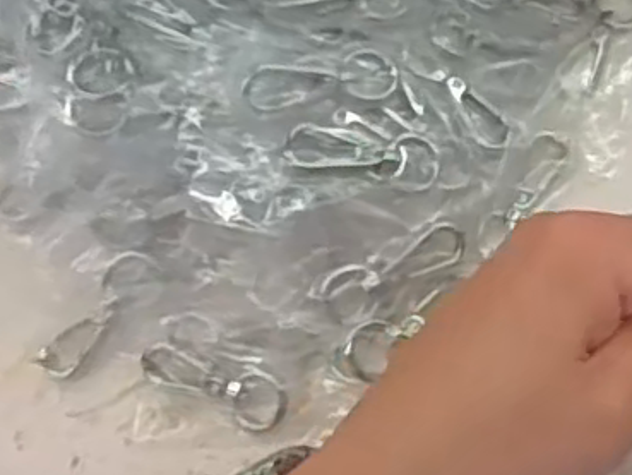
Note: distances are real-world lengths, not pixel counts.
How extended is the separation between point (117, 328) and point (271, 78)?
114 millimetres

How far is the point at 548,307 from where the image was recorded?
0.882 ft

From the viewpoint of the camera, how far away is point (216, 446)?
38.1cm

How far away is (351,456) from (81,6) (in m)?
0.20

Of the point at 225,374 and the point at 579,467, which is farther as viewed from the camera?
the point at 225,374

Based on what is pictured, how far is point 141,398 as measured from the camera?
39.5cm

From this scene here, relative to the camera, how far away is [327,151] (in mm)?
368

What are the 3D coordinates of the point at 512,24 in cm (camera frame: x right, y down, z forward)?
(8.0, -8.7, 39.7)

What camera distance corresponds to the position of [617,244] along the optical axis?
0.28 m

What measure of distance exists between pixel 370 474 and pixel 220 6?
7.60 inches

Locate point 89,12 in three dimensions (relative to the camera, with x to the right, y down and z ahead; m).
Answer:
(-0.080, -0.082, 0.382)

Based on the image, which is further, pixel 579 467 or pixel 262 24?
pixel 262 24

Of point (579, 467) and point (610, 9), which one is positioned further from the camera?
point (610, 9)

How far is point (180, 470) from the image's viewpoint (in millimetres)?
384

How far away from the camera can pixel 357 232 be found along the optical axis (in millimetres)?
370

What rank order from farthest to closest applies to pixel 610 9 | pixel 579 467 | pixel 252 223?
pixel 610 9
pixel 252 223
pixel 579 467

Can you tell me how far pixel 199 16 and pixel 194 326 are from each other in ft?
0.38

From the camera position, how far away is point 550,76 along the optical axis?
39.4cm

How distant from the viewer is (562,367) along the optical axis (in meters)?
0.26

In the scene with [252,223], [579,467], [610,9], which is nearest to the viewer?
[579,467]

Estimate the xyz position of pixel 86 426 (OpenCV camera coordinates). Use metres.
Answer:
(-0.083, 0.070, 0.399)

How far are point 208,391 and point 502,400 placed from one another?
154 millimetres

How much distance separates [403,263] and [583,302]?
112 mm
